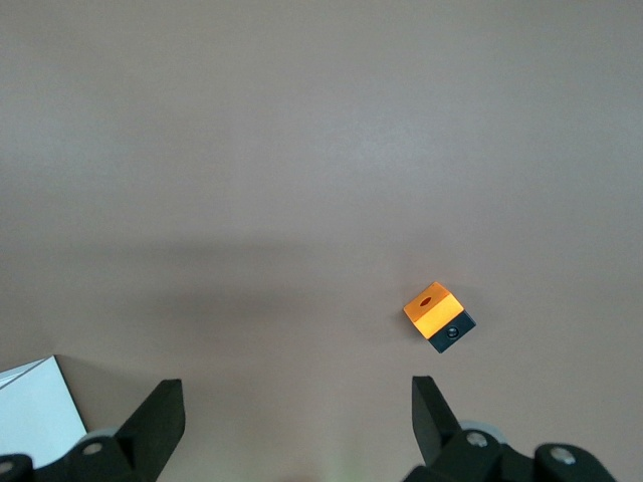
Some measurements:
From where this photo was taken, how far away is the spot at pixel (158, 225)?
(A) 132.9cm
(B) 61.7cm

B

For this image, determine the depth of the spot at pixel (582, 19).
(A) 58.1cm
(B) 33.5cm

A

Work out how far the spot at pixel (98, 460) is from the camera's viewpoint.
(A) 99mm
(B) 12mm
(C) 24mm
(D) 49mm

A

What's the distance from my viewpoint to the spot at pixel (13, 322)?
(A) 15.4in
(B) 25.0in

B

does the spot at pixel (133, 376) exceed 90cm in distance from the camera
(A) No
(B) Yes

A

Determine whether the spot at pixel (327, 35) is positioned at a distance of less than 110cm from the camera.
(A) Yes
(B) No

A

